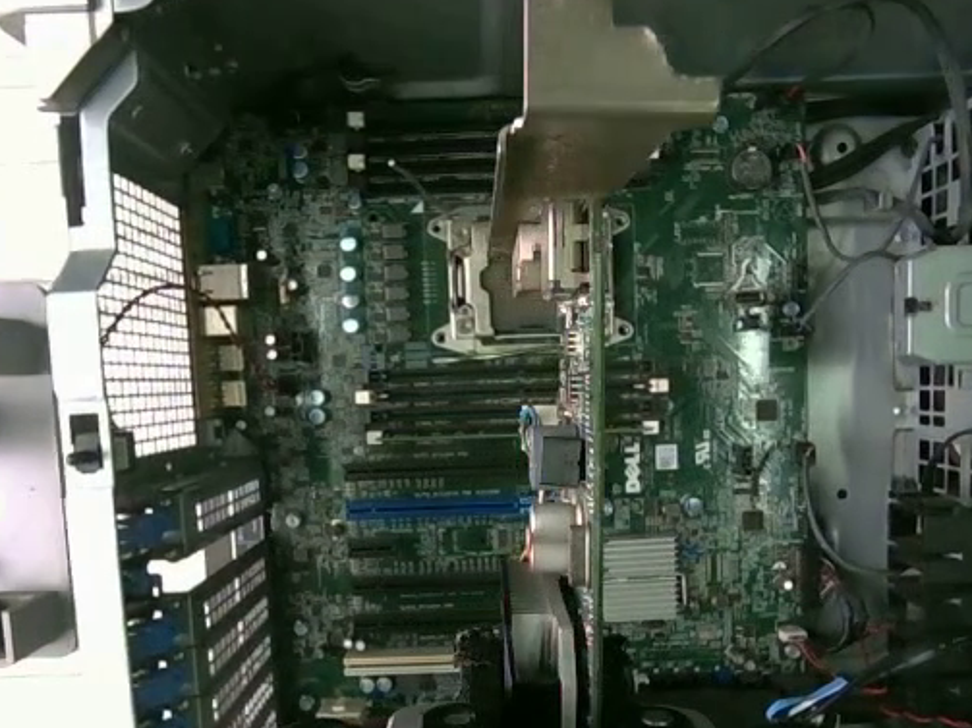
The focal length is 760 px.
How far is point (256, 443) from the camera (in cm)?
39.7
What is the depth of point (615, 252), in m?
0.389
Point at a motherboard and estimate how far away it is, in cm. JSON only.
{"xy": [395, 387], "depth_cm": 39.2}
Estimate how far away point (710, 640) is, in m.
0.406
